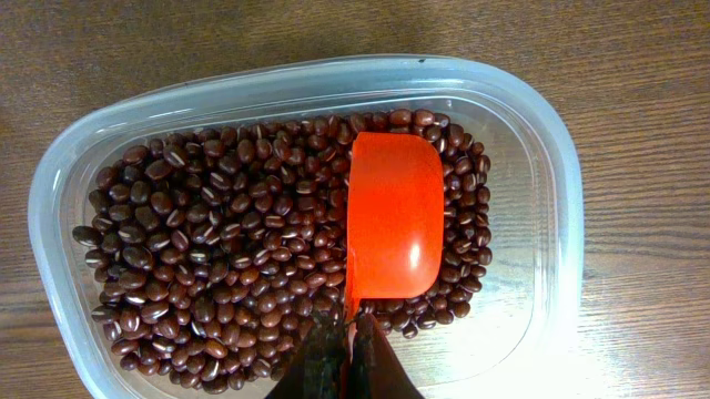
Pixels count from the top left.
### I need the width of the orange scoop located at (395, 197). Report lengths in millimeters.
30 millimeters

